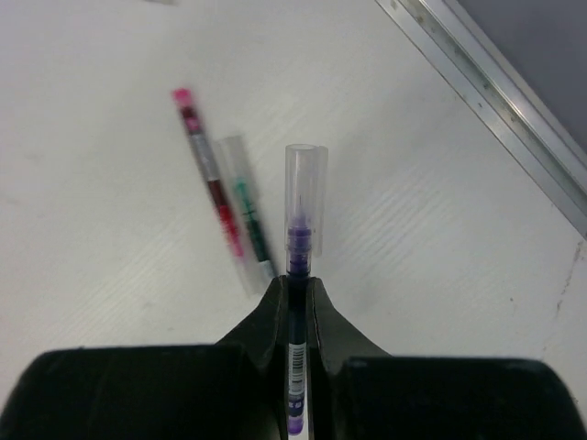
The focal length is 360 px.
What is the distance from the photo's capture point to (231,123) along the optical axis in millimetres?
228

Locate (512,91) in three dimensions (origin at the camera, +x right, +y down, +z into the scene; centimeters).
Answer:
(13.3, -8.5, 22.4)

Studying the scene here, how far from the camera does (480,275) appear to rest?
0.794ft

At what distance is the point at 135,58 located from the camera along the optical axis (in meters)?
0.224

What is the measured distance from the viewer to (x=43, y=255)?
0.255 m

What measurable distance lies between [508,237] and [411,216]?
6.6 cm

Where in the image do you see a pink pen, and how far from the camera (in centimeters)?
(207, 164), 22.9 centimeters

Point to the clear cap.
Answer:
(305, 179)

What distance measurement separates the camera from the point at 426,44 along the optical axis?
0.218 m

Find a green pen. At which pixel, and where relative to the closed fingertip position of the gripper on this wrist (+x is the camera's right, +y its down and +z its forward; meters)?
(249, 220), offset (-0.032, -0.021, 0.085)

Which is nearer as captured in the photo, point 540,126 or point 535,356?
point 540,126

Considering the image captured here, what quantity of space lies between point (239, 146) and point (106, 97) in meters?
0.092

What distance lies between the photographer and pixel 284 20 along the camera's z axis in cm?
21.5

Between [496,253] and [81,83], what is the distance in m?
0.292

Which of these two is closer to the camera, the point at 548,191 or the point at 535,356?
the point at 548,191

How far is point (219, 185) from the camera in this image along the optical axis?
0.232 m

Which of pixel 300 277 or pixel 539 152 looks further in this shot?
pixel 539 152

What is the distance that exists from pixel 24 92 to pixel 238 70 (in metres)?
0.142

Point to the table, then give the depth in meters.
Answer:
(431, 239), 0.238 meters

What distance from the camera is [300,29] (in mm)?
215

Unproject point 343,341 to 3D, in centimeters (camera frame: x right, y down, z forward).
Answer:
(1.0, 2.7, 8.3)

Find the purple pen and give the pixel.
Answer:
(298, 252)
